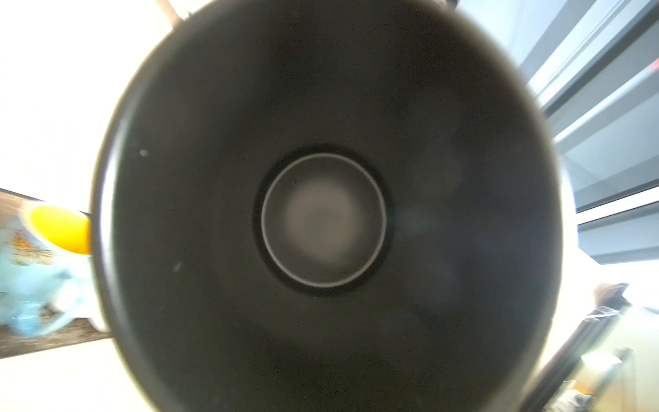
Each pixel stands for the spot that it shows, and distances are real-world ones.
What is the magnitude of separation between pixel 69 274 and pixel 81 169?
32.4 centimetres

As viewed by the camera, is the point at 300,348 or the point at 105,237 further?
the point at 300,348

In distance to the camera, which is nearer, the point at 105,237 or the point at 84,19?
the point at 105,237

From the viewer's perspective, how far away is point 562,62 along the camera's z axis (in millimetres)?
1733

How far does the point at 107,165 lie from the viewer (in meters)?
0.05

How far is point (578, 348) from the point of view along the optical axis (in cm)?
63.8

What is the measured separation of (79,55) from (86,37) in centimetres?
2.9

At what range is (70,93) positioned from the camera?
396 mm

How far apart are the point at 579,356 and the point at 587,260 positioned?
27.3cm

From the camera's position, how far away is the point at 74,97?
0.40 meters

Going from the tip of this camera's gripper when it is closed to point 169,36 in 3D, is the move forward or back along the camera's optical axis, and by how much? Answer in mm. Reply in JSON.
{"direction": "back", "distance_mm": 36}

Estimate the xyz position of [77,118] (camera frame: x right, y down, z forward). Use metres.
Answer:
(-0.457, -0.152, 0.422)

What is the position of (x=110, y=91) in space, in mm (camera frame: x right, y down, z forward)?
(-405, -201, 429)

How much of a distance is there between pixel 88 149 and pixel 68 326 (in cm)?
32.0

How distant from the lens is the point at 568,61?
1712 millimetres

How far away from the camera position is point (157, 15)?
414 mm

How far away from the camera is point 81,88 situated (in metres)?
0.40

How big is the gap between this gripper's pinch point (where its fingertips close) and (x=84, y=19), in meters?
0.57

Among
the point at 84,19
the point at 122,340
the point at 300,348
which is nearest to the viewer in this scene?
the point at 122,340

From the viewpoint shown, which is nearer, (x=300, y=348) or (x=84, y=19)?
(x=300, y=348)

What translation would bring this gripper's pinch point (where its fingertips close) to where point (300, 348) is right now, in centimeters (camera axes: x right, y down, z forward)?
(-0.8, -0.4, -1.3)

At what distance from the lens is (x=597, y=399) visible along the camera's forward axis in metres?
0.52

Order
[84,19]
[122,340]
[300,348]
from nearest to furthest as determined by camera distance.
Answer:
[122,340] < [300,348] < [84,19]

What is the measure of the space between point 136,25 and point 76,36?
3.39 inches

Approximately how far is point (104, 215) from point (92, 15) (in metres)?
0.53

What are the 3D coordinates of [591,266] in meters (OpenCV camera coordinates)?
(0.821, 0.174, 0.713)
